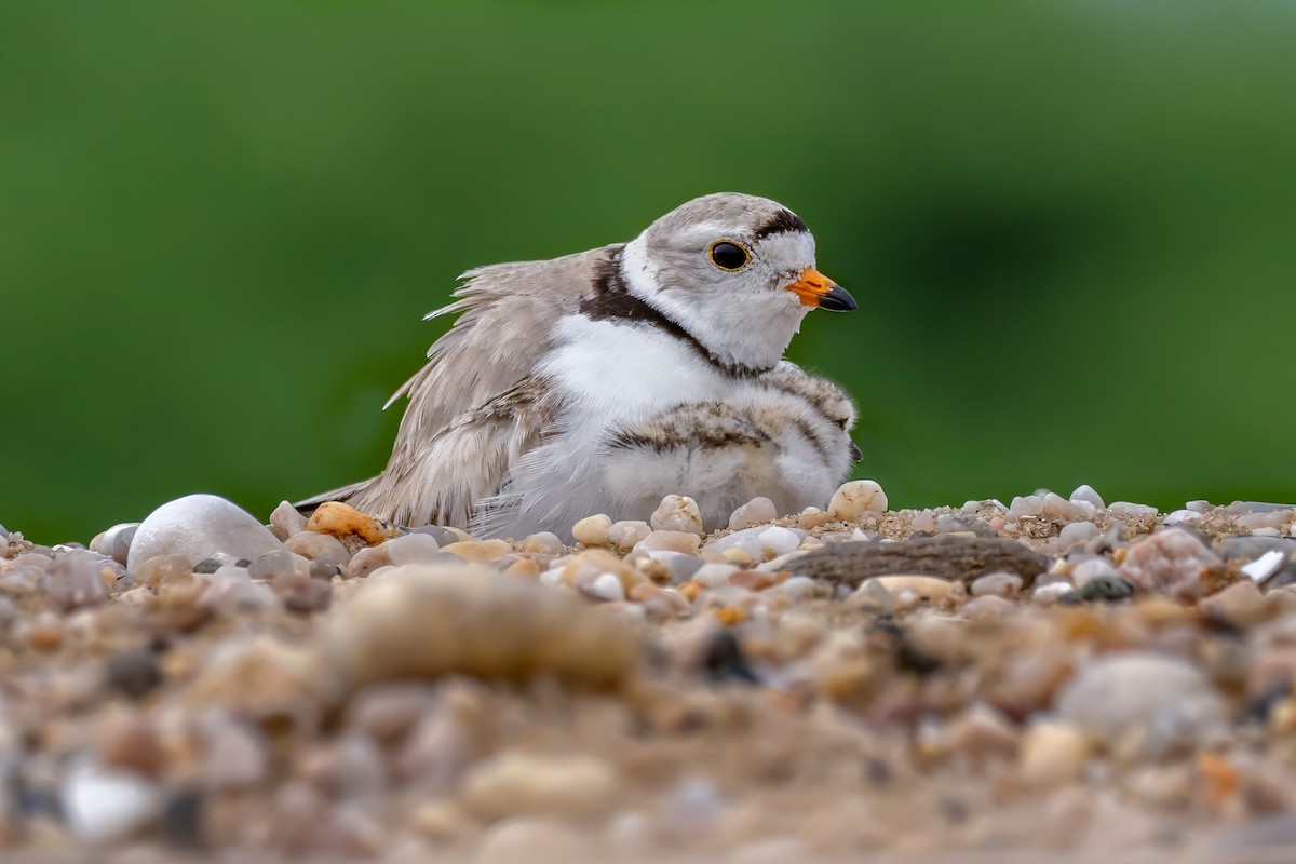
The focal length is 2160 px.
<question>How much greater is the camera distance to the bird near (623, 383) than to the spot at (146, 732)?
(A) 38 cm
(B) 20 cm</question>
<answer>B</answer>
<question>How much greater is the camera distance to the spot at (536, 346) than to the spot at (914, 723)?
(A) 36 cm
(B) 20 cm</question>
<answer>B</answer>
<question>How much greater is the camera distance to the white pebble near (200, 531) than to the spot at (592, 669)?
(A) 23 cm
(B) 14 cm
(C) 9 cm</question>
<answer>B</answer>
<question>Estimate, in the real 3D scene, the distance from the white pebble near (200, 531) to the spot at (592, 669).
(A) 17 cm
(B) 9 cm</question>
<answer>A</answer>
